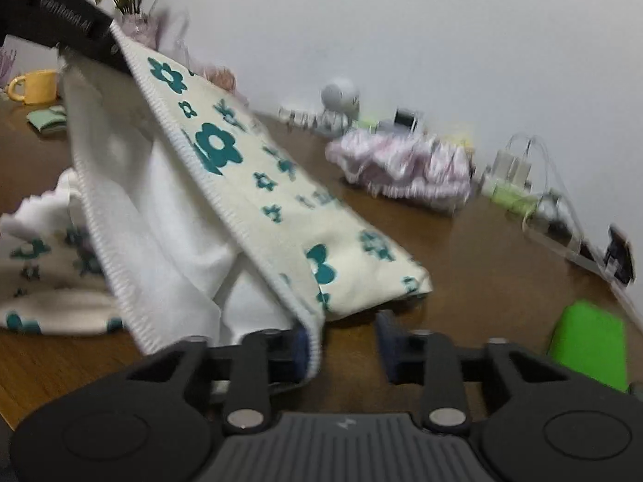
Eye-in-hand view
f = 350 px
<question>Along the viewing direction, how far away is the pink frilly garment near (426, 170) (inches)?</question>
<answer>Around 16.3 inches.</answer>
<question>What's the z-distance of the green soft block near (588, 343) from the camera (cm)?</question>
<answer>Around 19.8 centimeters.</answer>
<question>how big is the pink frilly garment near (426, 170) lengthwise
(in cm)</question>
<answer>Around 19.2 centimeters.</answer>
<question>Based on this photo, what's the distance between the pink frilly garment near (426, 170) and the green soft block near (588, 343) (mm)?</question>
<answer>Around 278 millimeters.</answer>
